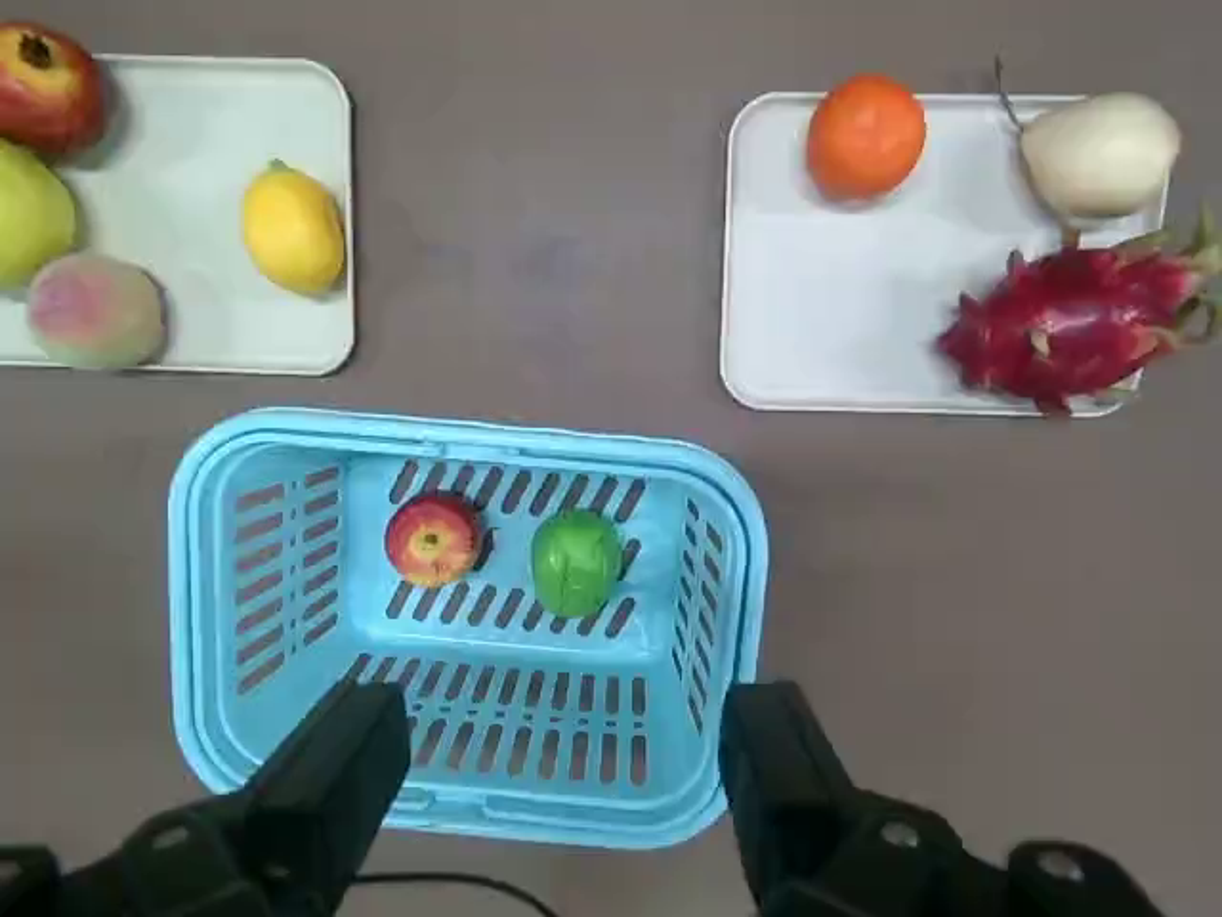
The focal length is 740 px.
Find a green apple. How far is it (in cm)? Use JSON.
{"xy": [575, 564], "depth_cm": 50.0}
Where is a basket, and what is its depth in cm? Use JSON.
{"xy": [468, 810], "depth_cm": 42.6}
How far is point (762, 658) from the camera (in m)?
0.583
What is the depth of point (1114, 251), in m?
0.456
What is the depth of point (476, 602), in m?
0.583
